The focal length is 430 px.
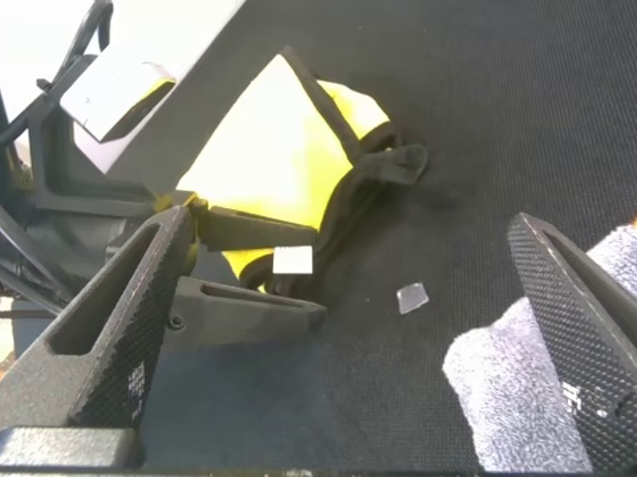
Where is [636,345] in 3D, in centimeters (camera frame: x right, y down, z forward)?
(6.3, 2.1, 8.4)

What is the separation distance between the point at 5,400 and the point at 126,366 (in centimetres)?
2.0

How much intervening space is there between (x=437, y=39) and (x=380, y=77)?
50mm

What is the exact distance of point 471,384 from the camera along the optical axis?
172mm

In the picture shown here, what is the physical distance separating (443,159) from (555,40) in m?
0.100

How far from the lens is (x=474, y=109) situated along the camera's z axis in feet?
0.894

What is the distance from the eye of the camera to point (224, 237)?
0.273 meters

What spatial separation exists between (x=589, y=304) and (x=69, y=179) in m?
0.208

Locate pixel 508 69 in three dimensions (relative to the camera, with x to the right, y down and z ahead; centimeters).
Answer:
(12.1, -10.7, 27.2)

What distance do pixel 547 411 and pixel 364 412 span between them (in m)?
0.094

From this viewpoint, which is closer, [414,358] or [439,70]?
[414,358]

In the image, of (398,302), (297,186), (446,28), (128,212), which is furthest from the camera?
(446,28)

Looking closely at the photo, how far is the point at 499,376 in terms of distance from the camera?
6.39 inches

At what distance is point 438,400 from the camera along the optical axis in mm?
200

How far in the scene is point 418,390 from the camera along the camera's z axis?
207 mm

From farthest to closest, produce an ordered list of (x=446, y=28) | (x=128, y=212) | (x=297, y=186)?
(x=446, y=28)
(x=297, y=186)
(x=128, y=212)

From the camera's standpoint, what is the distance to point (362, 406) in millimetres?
219

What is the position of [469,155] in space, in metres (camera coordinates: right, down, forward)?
(0.090, -0.050, 0.257)

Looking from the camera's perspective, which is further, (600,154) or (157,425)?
(157,425)

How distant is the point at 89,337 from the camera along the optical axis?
0.088 m

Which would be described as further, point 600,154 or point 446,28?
point 446,28

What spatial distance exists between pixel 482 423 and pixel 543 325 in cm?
7.5

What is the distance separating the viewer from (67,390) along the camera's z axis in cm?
7.2
